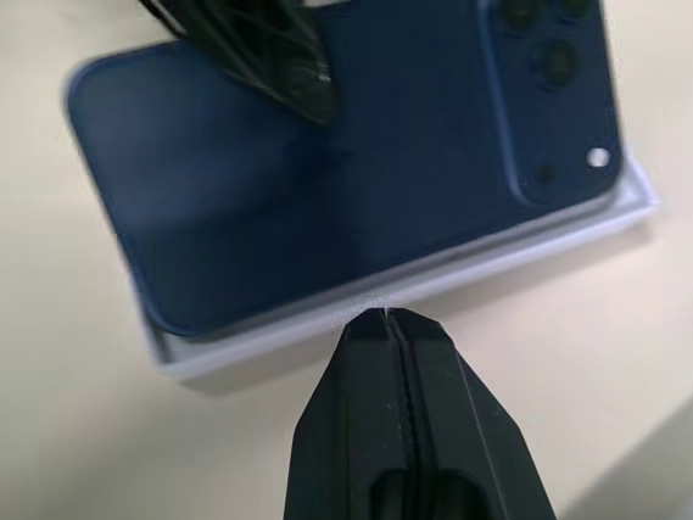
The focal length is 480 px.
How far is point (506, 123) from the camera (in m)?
0.136
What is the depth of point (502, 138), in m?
0.138
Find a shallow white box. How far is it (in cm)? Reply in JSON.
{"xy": [189, 359], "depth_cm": 13.7}
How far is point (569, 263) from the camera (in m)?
0.158
